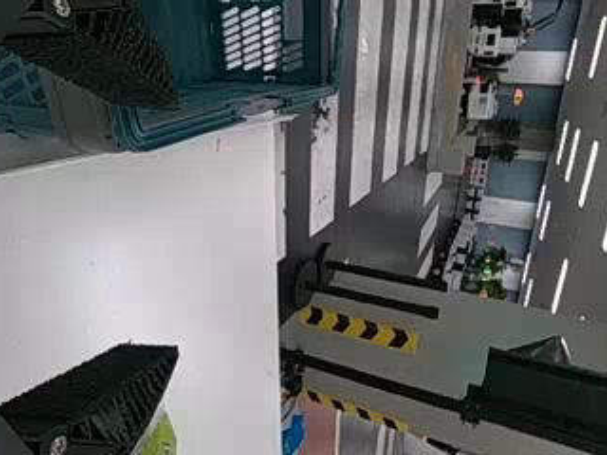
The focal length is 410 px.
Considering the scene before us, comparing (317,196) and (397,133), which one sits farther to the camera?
(397,133)

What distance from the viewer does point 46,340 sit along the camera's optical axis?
375 mm

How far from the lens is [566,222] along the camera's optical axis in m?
8.463

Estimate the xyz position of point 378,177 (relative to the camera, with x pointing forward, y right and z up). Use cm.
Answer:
(396.3, 73.3, 49.0)

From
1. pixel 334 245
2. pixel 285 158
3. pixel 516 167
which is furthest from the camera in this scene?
pixel 516 167

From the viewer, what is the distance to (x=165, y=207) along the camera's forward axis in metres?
0.473

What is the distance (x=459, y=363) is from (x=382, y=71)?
8.041 feet

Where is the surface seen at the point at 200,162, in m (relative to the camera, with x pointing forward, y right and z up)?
(0.510, -0.125, 0.080)

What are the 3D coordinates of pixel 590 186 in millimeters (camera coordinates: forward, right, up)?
(6986, 5156, 735)

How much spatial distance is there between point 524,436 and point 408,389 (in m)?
1.194

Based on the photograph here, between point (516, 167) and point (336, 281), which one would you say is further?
point (516, 167)

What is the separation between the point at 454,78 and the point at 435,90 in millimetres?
1079

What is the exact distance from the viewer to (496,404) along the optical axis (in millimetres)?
1560

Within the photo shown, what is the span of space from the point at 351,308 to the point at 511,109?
12.968 m

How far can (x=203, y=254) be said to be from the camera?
549 mm

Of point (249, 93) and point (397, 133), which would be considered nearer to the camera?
point (249, 93)

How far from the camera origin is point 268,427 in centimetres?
81.3

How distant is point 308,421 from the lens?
10.123 ft

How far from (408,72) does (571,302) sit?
201.07 inches

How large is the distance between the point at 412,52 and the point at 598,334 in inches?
127.18

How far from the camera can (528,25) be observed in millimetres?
8493

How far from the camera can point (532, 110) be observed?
12.828 meters

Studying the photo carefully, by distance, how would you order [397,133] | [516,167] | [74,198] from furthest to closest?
[516,167] > [397,133] > [74,198]
